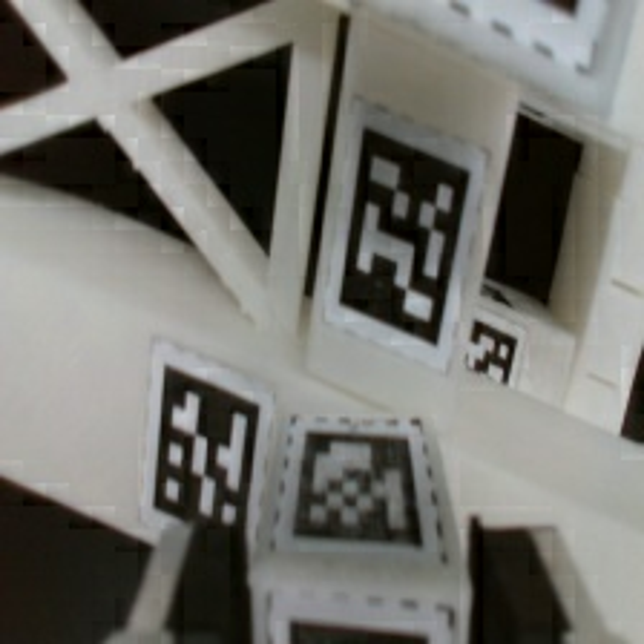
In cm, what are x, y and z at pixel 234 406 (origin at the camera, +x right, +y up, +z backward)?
(-1.9, -1.0, -9.4)

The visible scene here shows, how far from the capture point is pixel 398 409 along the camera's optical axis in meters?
0.092

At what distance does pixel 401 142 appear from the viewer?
0.271 ft

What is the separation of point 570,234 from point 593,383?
1.38 inches

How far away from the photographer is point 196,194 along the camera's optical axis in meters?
0.097

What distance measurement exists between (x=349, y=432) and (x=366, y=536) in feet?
0.065

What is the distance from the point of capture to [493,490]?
0.093 meters

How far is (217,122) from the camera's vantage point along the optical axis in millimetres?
182

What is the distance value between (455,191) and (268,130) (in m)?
0.113

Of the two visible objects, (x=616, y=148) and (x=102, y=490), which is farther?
(x=616, y=148)

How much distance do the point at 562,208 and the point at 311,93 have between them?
0.134 metres

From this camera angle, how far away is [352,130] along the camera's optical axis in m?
0.083

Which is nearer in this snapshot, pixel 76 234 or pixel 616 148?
pixel 76 234

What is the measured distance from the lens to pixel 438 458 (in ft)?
0.251

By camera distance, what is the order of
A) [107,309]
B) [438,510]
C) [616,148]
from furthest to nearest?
[616,148]
[107,309]
[438,510]

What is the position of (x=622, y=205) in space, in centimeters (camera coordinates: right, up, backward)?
(10.0, 2.1, -15.4)

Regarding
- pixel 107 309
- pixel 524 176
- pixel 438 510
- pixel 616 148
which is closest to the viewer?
pixel 438 510

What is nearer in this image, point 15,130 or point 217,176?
point 15,130

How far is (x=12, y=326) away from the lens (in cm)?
9.3

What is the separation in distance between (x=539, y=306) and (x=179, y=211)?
0.146 metres

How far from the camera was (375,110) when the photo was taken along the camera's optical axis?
82mm

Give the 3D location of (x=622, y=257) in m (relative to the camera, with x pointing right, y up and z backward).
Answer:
(0.101, 0.012, -0.156)
